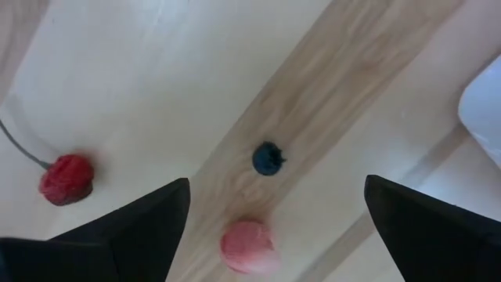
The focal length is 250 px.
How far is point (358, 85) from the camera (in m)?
0.12
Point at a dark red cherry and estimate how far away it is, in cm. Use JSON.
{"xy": [66, 179], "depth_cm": 11.1}
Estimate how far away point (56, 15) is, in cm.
9.9
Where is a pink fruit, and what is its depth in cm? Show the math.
Pixel: (249, 247)
Edge pixels: (220, 247), (273, 247)
Span in the image = 273 - 220 = 53 px
True span ≈ 2.7 cm
Distance = focal length * true span / span in the image = 250 * 2.7 / 53 = 12.7 cm
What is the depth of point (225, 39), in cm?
10.5
